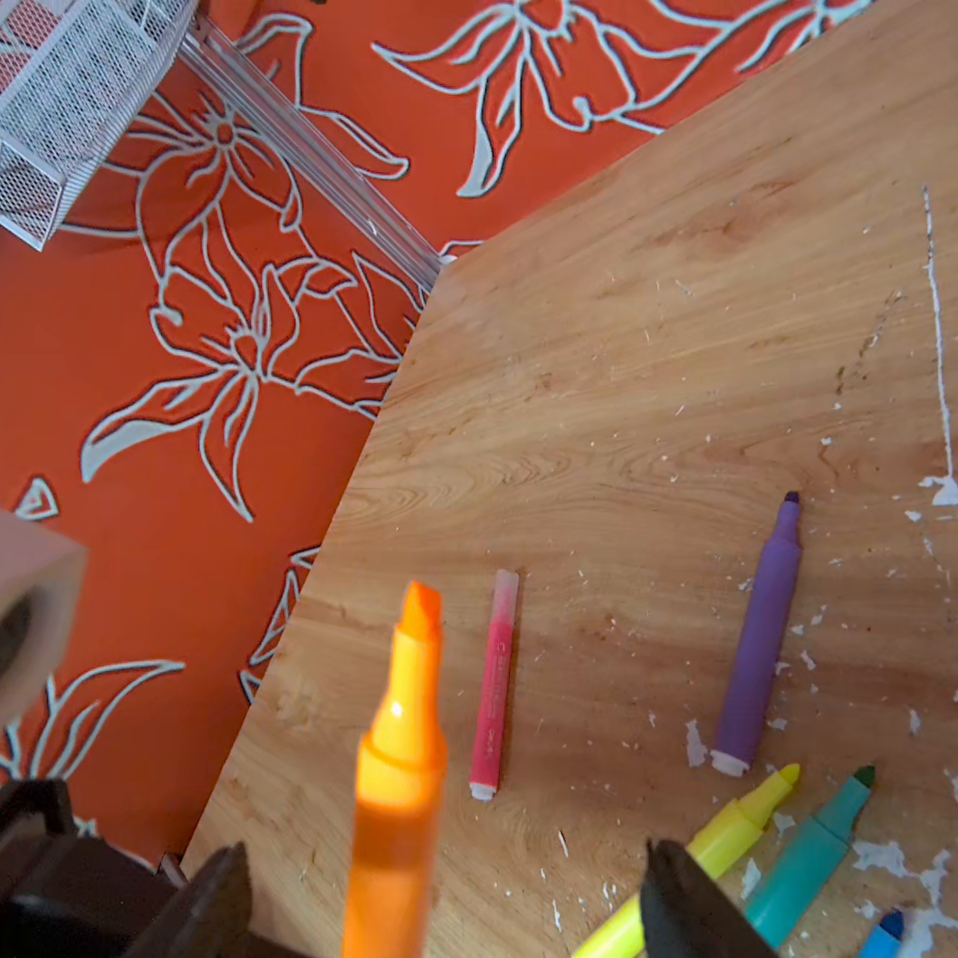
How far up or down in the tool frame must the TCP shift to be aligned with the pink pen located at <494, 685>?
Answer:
Down: 156 mm
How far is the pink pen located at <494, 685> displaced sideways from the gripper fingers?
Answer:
Right: 25 mm
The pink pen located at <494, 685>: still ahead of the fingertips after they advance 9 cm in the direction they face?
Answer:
Yes
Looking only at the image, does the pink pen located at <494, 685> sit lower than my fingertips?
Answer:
No
